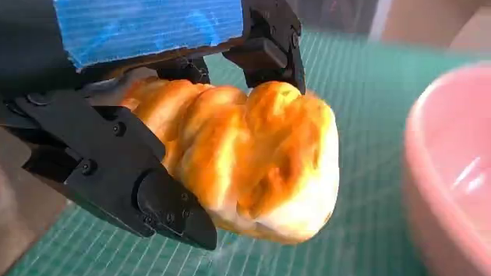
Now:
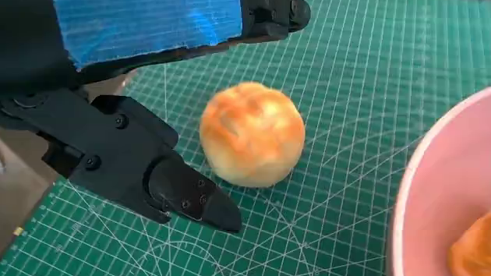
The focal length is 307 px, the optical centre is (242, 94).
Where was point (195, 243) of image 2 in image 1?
hidden
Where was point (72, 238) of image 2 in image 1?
hidden
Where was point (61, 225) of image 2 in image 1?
hidden
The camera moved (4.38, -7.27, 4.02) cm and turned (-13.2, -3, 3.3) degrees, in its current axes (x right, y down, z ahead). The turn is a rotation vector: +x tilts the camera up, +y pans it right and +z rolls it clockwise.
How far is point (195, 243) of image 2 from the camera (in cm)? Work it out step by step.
Same point in image 1: hidden, so can't triangulate
Depth: about 20.7 cm
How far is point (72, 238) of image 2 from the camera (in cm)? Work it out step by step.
Same point in image 1: hidden, so can't triangulate
Depth: about 21.8 cm
